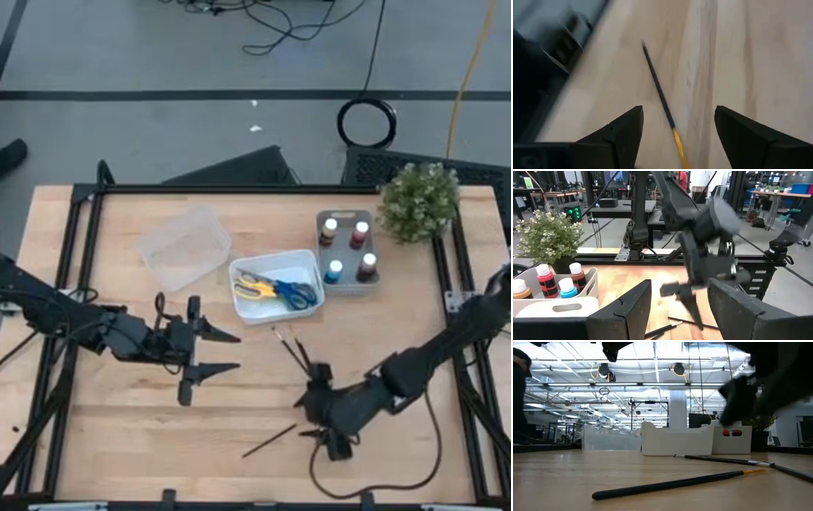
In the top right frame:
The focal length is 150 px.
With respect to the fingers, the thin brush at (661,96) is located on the left.
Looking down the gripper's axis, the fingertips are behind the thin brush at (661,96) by 6.5 cm.
